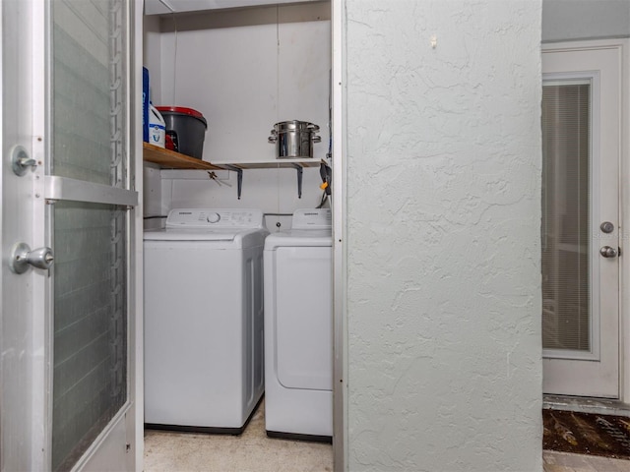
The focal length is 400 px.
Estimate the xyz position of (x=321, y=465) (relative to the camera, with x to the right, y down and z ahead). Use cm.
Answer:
(3, 101, 176)

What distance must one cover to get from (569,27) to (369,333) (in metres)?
2.08

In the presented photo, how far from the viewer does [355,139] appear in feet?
4.36

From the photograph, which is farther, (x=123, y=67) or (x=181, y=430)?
(x=181, y=430)

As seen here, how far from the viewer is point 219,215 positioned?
242cm

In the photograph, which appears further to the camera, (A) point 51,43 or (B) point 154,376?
(B) point 154,376

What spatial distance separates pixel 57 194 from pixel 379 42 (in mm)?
1071

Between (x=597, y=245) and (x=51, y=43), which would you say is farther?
(x=597, y=245)

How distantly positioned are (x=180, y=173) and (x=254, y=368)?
1384mm

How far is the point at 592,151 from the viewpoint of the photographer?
2.20 meters

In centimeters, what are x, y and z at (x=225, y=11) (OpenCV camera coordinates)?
(-59, -149, 264)

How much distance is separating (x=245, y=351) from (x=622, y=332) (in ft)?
6.70

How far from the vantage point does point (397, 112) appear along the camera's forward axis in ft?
4.31

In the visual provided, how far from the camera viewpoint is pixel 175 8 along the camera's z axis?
82.9 inches

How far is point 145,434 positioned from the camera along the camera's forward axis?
6.57 feet

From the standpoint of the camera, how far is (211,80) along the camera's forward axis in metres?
2.66

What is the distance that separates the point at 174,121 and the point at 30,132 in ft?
4.02

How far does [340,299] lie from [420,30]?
3.03 ft

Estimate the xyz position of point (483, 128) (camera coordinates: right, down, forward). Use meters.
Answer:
(0.55, -0.35, 1.30)

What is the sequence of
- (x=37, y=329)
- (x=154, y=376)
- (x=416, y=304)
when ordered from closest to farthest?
1. (x=37, y=329)
2. (x=416, y=304)
3. (x=154, y=376)

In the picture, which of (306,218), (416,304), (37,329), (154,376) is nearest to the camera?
(37,329)

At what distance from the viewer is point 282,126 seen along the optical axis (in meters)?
2.27

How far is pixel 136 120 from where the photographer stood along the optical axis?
60.2 inches
